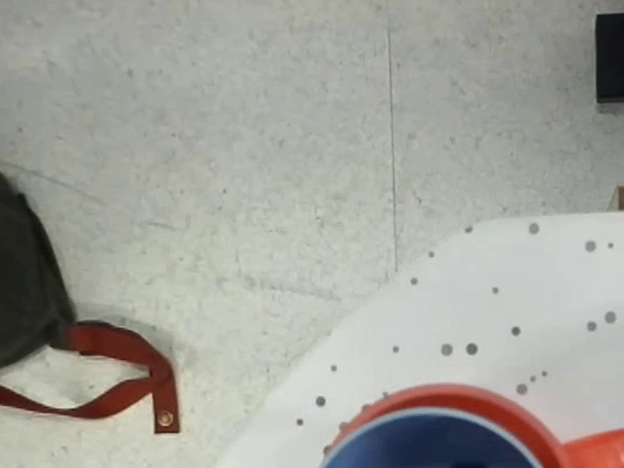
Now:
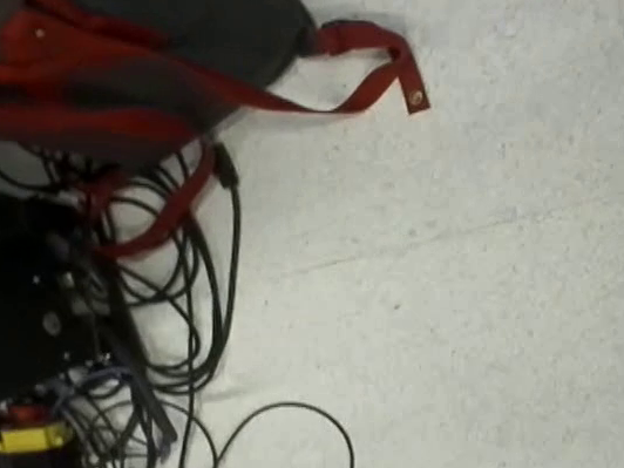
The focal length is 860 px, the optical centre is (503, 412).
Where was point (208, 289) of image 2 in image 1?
out of view
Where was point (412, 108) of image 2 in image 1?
[159, 428]
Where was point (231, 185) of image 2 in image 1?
out of view
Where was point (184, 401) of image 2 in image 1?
out of view
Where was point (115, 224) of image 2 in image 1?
out of view
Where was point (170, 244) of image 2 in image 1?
out of view
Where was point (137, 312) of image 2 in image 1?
out of view
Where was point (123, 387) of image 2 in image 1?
out of view
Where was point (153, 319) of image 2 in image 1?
out of view
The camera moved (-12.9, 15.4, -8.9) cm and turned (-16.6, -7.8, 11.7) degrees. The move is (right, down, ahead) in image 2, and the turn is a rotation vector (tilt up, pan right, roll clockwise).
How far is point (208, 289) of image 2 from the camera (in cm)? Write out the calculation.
In image 1: out of view, so can't triangulate
Estimated depth: about 102.8 cm
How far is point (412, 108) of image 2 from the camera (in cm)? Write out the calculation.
In image 1: (159, 428)
Lens distortion: small
Without the rotation = (159, 428) rotated by (16.6, 7.8, -11.7) degrees = (266, 237)
Shift in x = 266 - 412 = -146 px
Pixels from centre = 266 - 503 = -237 px
Depth = (focal length * move right - pixels from centre * move ahead) / shift = (860 * (-12.9) - (-237) * (-8.9)) / (-146) = (-11094 - 2109.3) / (-146) = -13203.3 / (-146) = 90.4 cm
